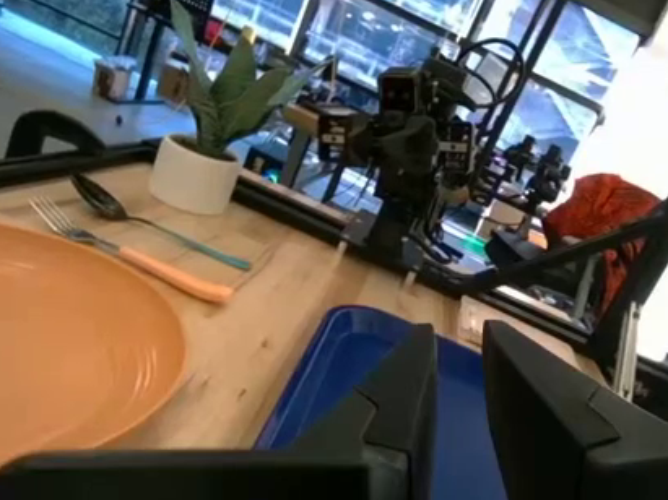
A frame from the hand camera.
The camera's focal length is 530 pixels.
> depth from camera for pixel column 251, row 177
Approx. 885 millimeters
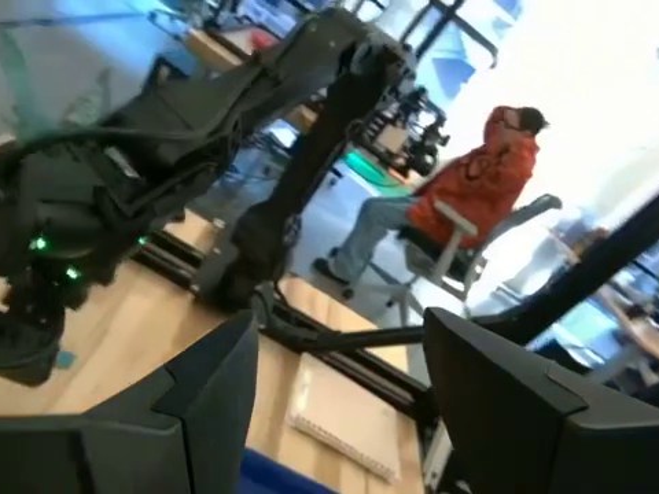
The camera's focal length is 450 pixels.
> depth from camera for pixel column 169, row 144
Approx. 298 millimeters
